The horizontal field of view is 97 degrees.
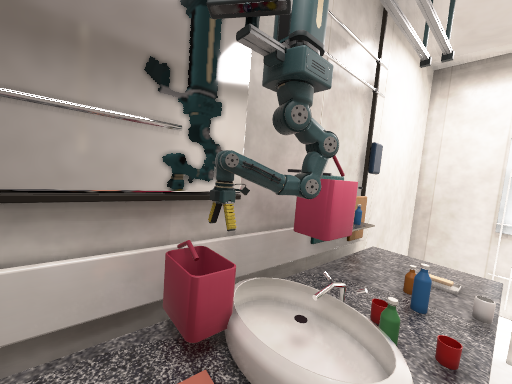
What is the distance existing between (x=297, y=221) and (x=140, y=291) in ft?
2.565

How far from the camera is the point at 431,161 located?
10.220ft

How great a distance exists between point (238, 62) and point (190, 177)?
1.842 ft

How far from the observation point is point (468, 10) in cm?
202.4

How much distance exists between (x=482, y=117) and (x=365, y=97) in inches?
77.90

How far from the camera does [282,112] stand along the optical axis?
727 mm

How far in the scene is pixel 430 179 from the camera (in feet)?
10.242

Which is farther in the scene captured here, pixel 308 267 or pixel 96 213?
pixel 308 267

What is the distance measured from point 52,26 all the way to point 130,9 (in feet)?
0.762

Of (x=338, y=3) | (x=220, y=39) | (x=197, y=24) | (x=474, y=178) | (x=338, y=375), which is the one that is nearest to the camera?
(x=338, y=375)

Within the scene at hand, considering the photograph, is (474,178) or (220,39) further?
(474,178)

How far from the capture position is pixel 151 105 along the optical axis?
0.806 metres

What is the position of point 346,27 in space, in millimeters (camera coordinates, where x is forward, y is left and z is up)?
(1518, -605, 1100)

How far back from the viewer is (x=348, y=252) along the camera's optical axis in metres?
2.068

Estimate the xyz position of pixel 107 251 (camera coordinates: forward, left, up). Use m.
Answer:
(0.818, 0.536, -0.215)

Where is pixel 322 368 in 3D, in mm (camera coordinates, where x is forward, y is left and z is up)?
(683, -200, -531)

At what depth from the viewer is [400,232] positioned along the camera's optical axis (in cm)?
298.3

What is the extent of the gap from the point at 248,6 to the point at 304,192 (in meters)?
0.548

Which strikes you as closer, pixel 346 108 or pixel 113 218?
pixel 113 218

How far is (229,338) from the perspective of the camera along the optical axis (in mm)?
704

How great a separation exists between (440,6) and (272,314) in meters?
2.862

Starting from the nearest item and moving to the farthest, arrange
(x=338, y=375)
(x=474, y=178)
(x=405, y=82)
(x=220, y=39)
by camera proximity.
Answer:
(x=338, y=375) < (x=220, y=39) < (x=405, y=82) < (x=474, y=178)

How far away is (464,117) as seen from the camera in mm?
2865
